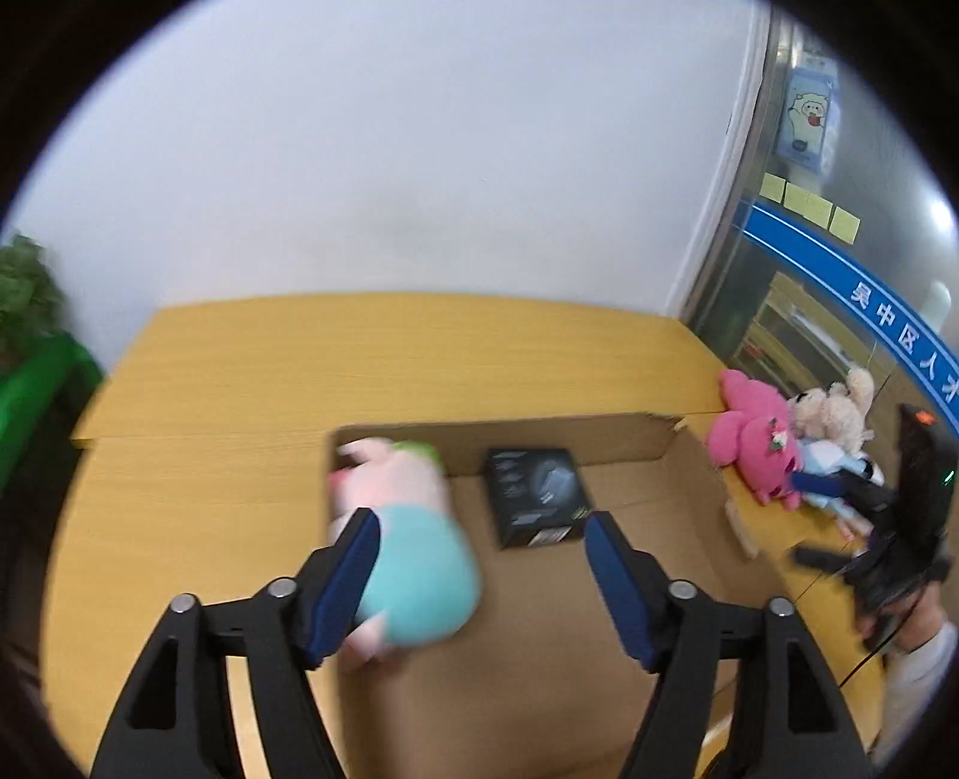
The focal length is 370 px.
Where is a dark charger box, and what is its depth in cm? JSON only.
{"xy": [537, 496], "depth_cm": 35.1}
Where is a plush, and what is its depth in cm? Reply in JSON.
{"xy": [750, 436], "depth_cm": 48.3}
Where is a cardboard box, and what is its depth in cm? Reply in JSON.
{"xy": [534, 691], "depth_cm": 24.8}
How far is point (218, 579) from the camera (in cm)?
26.0
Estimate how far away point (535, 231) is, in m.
0.688
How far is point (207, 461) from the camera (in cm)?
34.6
